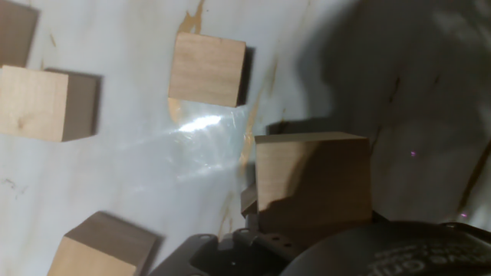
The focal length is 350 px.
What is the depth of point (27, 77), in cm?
25.0
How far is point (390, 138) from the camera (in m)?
0.305
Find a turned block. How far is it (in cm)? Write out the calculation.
Pixel: (47, 98)
Opposite edges: (42, 139), (50, 72)
Apparent size = sqrt((50 - 42)^2 + (139 - 72)^2) = 67 px
True size ≈ 4.9 cm
Distance = focal length * true size / apparent size = 350 * 4.9 / 67 = 25.6 cm
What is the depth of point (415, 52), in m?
0.299
